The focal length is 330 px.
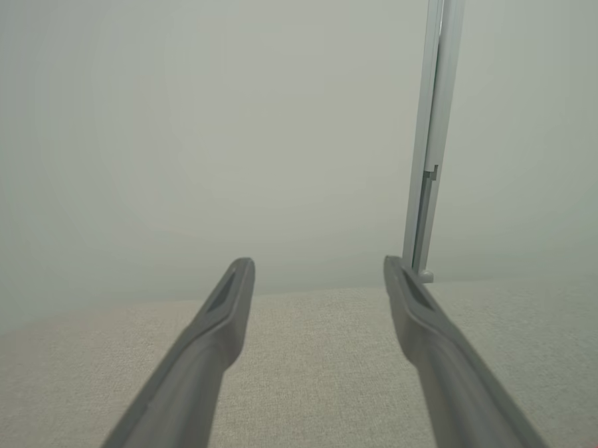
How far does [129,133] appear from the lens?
606mm

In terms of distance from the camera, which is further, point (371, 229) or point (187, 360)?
point (371, 229)

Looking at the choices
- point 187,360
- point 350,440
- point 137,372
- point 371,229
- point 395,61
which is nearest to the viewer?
point 187,360

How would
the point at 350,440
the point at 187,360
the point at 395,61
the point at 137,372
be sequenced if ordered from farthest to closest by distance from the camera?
the point at 395,61 → the point at 137,372 → the point at 350,440 → the point at 187,360

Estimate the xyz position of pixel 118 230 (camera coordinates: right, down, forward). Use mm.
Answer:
(-348, 13, 660)

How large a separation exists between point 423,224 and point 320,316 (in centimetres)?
44.9

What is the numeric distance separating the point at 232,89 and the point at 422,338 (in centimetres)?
61.1

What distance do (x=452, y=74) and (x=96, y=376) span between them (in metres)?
0.736

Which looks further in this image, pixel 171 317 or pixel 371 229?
pixel 371 229

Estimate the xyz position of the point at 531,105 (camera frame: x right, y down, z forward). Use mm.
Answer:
(502, -258, 666)

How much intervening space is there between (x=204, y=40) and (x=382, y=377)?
585 millimetres

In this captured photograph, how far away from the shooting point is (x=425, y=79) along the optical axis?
0.630m

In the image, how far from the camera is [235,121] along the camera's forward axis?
622 millimetres

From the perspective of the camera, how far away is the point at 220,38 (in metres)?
0.573

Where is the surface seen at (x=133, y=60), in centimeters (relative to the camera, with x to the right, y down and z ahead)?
(-28.1, -27.7, 56.8)

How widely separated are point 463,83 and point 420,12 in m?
0.165

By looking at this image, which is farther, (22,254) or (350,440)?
(22,254)

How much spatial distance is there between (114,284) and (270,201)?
0.360 meters

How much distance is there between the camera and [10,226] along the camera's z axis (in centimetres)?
63.3

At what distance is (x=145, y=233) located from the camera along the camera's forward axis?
669 mm

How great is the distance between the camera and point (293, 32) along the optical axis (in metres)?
0.583

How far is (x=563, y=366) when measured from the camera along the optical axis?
293 mm

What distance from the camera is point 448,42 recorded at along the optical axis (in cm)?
60.8
